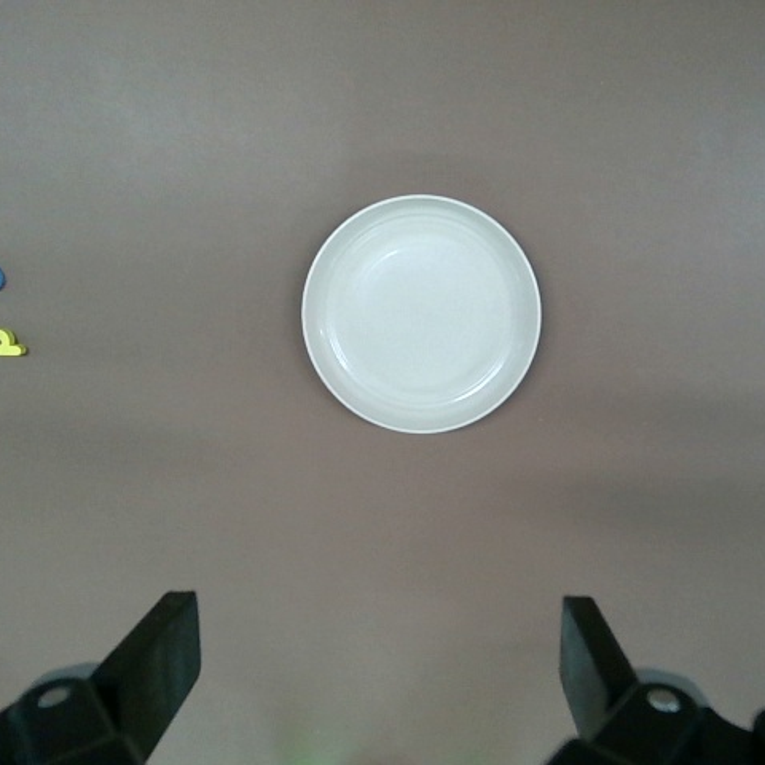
fingertips to the beige plate at (423, 313) (centimetres; use signs: + is right and down and forward)	1.2, -7.8, 38.0
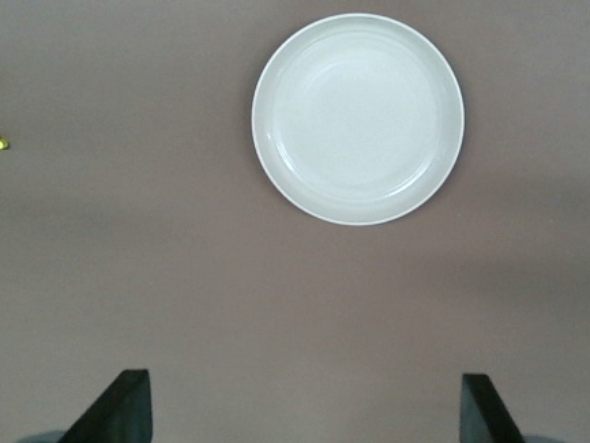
fingertips to the beige plate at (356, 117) (centimetres; positive means right and down and forward)	2.5, -9.1, 36.1
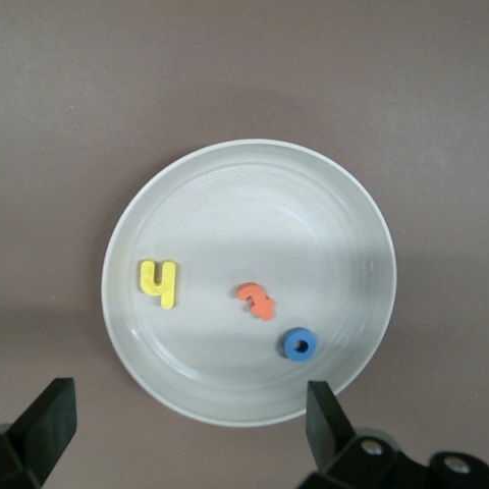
fingertips to the beige plate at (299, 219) (centimetres; count right and down and forward as positive)	6.7, -6.5, 12.0
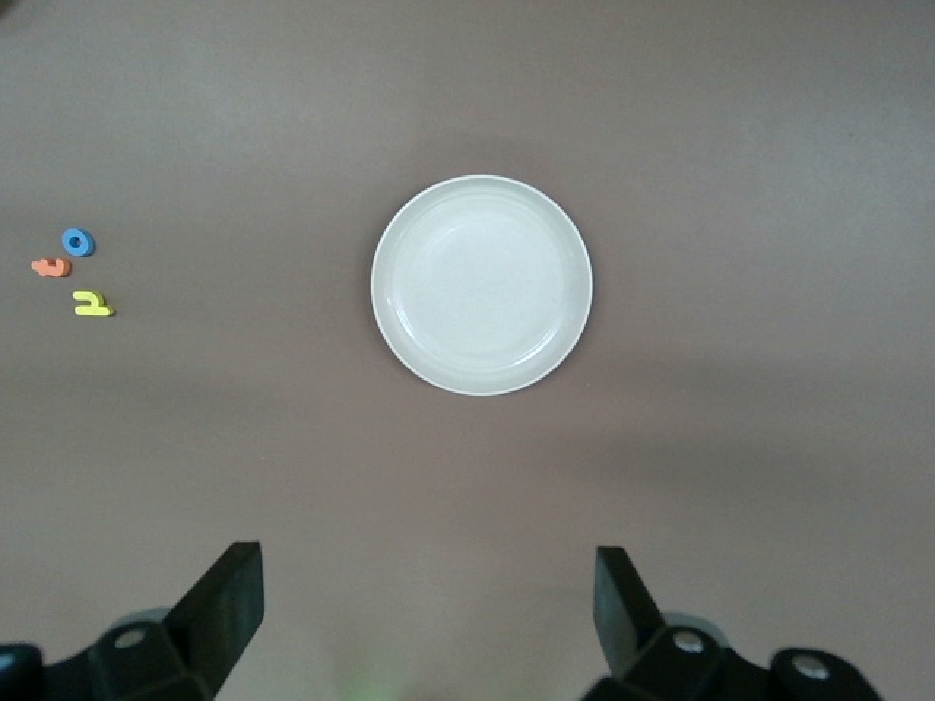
fingertips to the beige plate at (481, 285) (centimetres; positive means right and down and forward)	2.4, -8.0, 37.5
